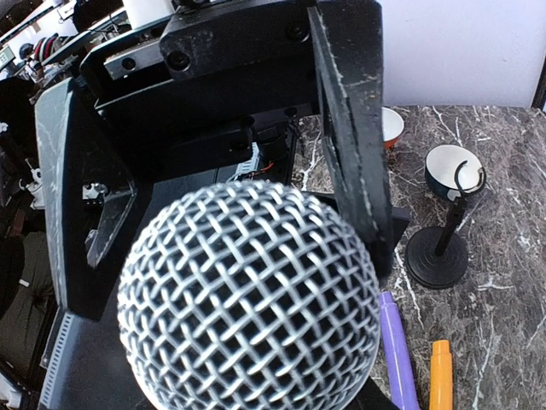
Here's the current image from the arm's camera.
distance camera to the spot at (52,243) (inches):
2.6
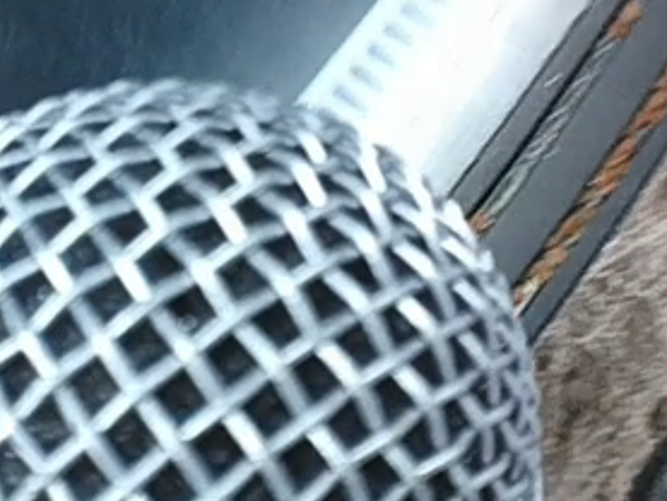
distance camera to the spot at (663,208) (inches):
11.8
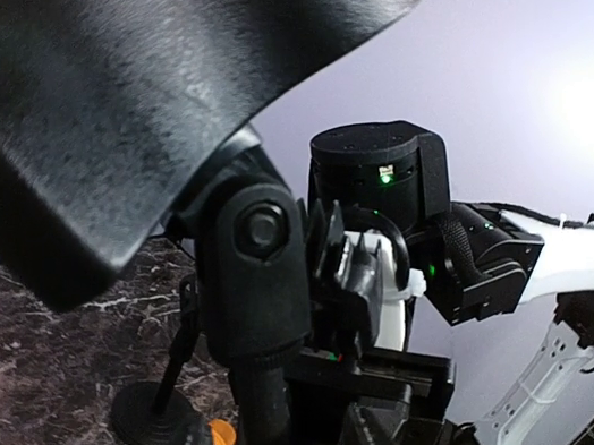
distance camera to the spot at (497,144) (inches):
24.0
